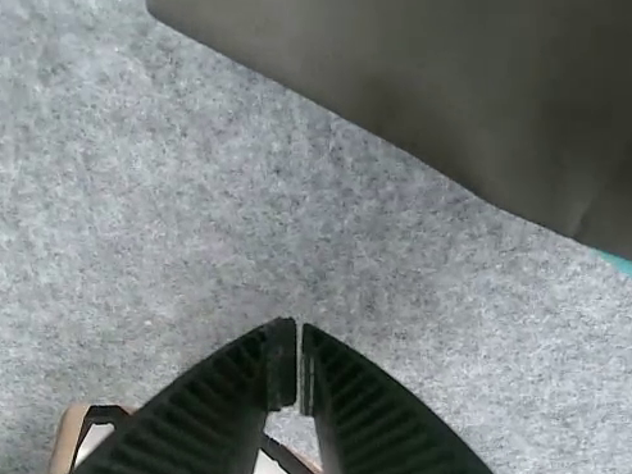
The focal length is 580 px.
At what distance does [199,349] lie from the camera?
24.0 cm

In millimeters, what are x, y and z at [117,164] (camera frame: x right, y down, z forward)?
(-68, -25, 202)

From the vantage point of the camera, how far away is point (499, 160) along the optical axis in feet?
0.436

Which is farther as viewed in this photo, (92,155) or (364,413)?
(92,155)

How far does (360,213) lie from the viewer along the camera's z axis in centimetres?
20.1

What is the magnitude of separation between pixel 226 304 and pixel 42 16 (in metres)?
0.115

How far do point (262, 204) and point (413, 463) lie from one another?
12.8 cm

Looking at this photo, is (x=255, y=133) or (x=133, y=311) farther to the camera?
(x=133, y=311)

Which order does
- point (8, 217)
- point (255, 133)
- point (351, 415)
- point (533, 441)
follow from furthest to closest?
point (533, 441), point (8, 217), point (255, 133), point (351, 415)

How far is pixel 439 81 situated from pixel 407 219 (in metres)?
0.076

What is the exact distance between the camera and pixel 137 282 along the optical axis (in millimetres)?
226

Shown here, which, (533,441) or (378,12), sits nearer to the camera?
(378,12)

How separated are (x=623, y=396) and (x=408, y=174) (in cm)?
13.3

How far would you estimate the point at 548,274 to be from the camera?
0.206 meters

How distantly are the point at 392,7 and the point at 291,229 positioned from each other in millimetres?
98

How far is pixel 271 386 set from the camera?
120 mm

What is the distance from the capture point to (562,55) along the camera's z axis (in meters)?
0.121

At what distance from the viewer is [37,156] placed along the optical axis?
0.204 meters

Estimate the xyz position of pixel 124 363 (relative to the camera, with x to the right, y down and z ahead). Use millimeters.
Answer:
(-80, 53, 247)

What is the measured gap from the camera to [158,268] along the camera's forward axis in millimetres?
221

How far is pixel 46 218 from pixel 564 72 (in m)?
0.180

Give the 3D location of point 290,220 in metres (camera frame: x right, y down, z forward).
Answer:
(-0.009, -0.006, 0.206)

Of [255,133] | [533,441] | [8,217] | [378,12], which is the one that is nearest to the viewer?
[378,12]
